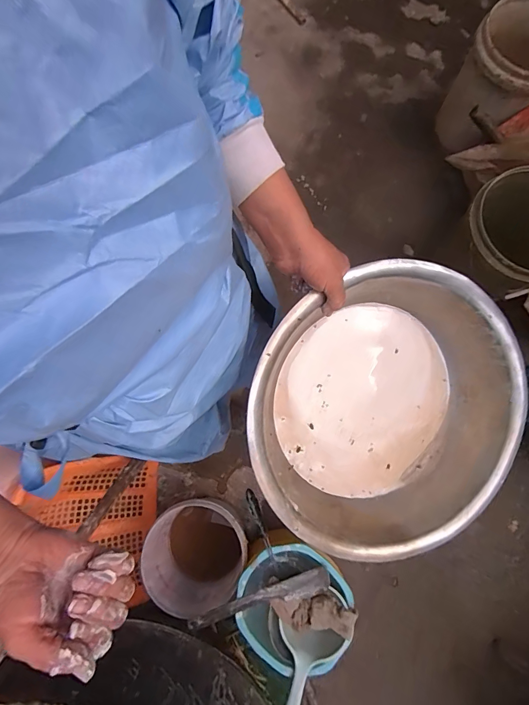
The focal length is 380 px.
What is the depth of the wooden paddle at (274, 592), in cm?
86.0
